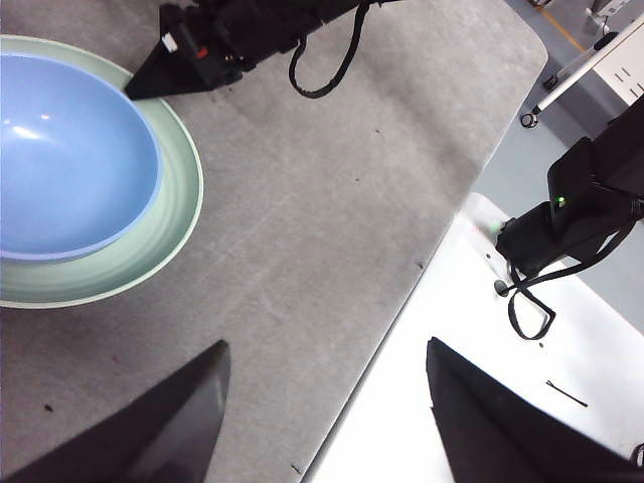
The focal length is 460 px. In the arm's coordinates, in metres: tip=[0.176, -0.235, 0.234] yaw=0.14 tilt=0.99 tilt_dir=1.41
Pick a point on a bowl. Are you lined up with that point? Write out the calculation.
Bowl: at (65, 156)
Going straight down, the gripper lands at: (194, 458)
Offset right in the image: about -0.120 m
Offset up in the image: about 0.175 m
Image right, in the arm's axes = (cos(yaw), sin(yaw)) = (cos(0.14), sin(0.14)) = (0.990, 0.140)
Image up, in the arm's axes = (-sin(yaw), cos(yaw)) = (-0.140, 0.990)
Move = offset right * image right + offset up * image up = -0.120 * (0.990, 0.140) + 0.175 * (-0.140, 0.990) = (-0.143, 0.156) m
Goal = tip + move = (0.176, -0.235) + (-0.143, 0.156) = (0.033, -0.079) m
Length of the move = sqrt((-0.143)^2 + 0.156^2) = 0.212 m
Lined up (within 0.02 m)? 0.212 >= 0.02, so no
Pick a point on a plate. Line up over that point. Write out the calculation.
Plate: at (177, 206)
Going straight down, the gripper lands at: (194, 458)
Offset right in the image: about -0.043 m
Offset up in the image: about 0.156 m
Image right, in the arm's axes = (cos(yaw), sin(yaw)) = (cos(0.14), sin(0.14)) = (0.990, 0.140)
Image up, in the arm's axes = (-sin(yaw), cos(yaw)) = (-0.140, 0.990)
Move = offset right * image right + offset up * image up = -0.043 * (0.990, 0.140) + 0.156 * (-0.140, 0.990) = (-0.064, 0.148) m
Goal = tip + move = (0.176, -0.235) + (-0.064, 0.148) = (0.112, -0.087) m
Length of the move = sqrt((-0.064)^2 + 0.148^2) = 0.161 m
Lined up before moving (within 0.02 m)? 0.161 >= 0.02, so no
